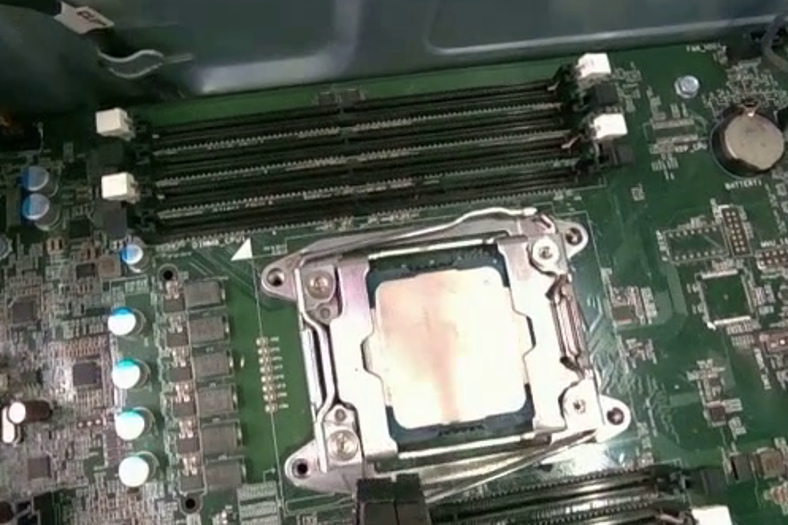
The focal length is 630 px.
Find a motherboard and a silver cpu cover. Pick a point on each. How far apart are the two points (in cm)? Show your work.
Motherboard: at (208, 311), depth ≈ 18.6 cm
Silver cpu cover: at (441, 330), depth ≈ 18.2 cm
Offset in the image plane ≈ 6.8 cm
Depth offset = 18.6 - 18.2 = 0.4 cm
Straight-line distance = sqrt(offset in the image plane^2 + depth offset^2) = sqrt(6.8^2 + 0.4^2) = 6.8 cm
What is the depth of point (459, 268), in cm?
19.1
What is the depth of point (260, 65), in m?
0.197
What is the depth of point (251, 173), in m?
0.196
